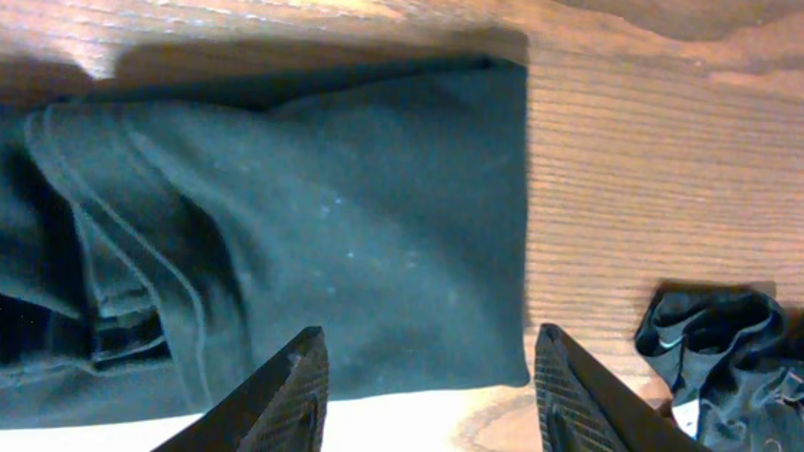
Prompt: gripper pushed 0.2 m where it points... still short of the white tag? Answer yes or no.
Response: no

Prompt: The black garment at column 220, row 215: still ahead of the fingertips after they advance 0.2 m in the direction they face? Answer yes or no.
Response: no

Prompt: in gripper frame, up/down to the white tag?
Response: down 0.147 m

